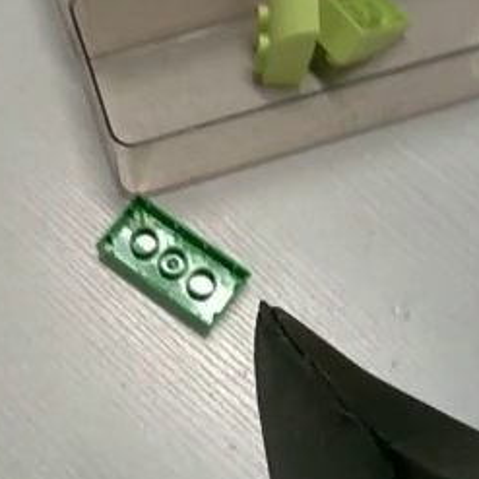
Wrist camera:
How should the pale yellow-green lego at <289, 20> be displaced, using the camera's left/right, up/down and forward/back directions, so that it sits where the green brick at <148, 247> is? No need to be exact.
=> Left by 62 millimeters / down by 100 millimeters / forward by 13 millimeters.
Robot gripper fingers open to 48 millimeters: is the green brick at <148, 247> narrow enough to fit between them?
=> Yes.
